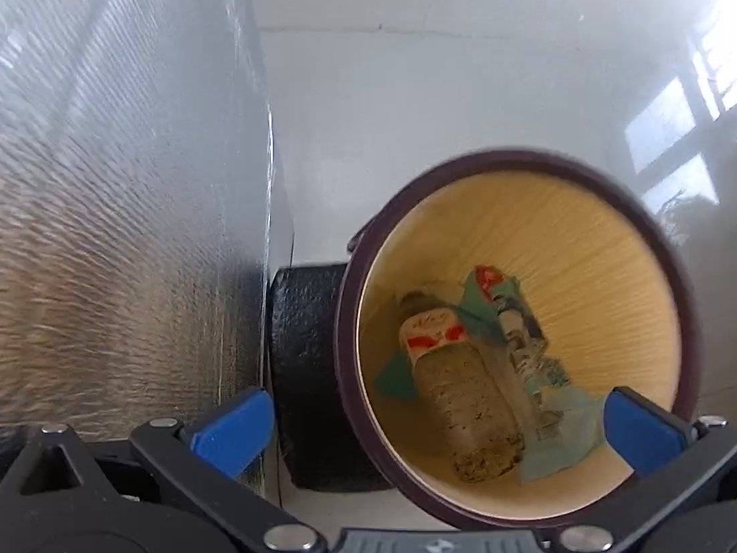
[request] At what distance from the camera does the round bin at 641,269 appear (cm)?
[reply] 35.2 cm
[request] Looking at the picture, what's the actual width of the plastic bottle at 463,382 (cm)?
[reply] 5.8 cm
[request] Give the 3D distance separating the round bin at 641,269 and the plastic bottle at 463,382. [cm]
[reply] 16.7 cm
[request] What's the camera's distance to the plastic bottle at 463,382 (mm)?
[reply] 403 mm
